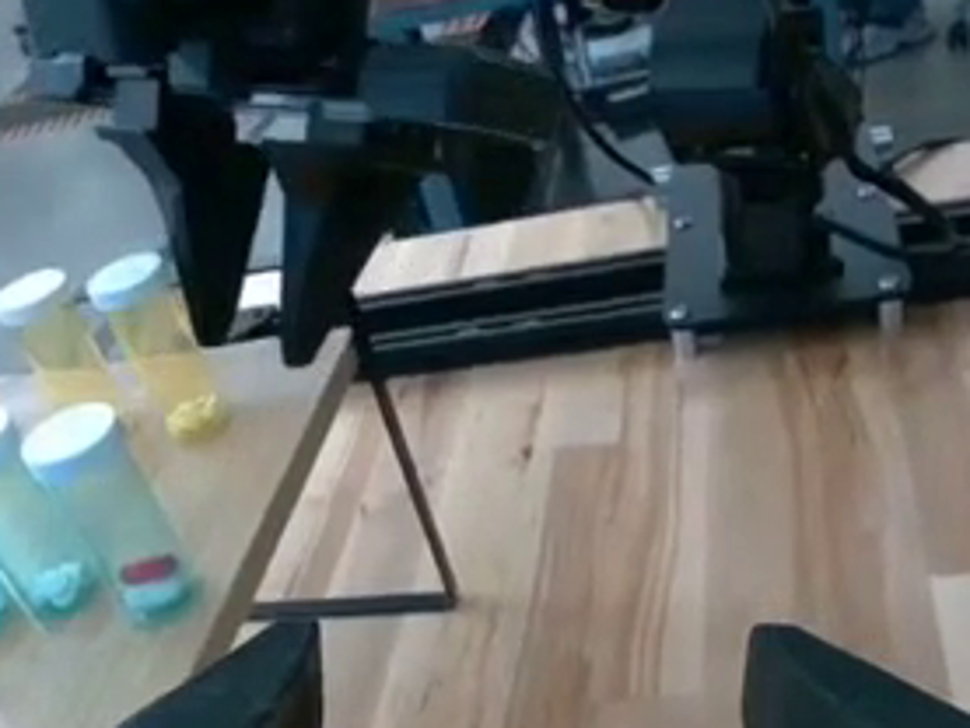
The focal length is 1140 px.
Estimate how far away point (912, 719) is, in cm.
8.4
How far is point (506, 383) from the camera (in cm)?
64.3
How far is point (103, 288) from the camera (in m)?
0.366
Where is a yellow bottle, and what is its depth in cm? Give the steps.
Location: (131, 292)
Opposite edges: (118, 264), (204, 436)
Apparent span = sqrt((204 - 118)^2 + (436 - 264)^2) = 192 px
True span: about 6.5 cm
Depth = focal length * true span / apparent span = 1140 * 6.5 / 192 = 38.6 cm
